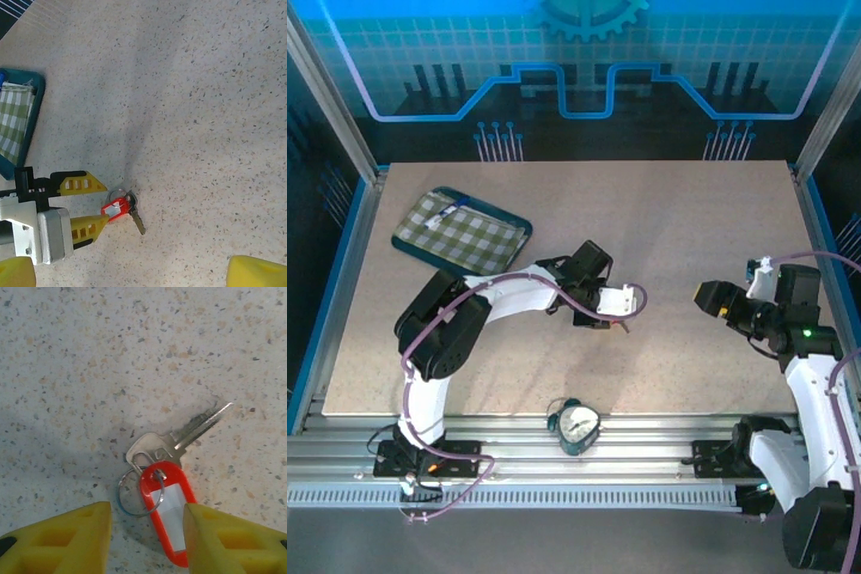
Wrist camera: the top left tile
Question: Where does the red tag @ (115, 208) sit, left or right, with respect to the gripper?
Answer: Left.

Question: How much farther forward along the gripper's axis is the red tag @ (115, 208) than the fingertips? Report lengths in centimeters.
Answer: 20 centimeters.

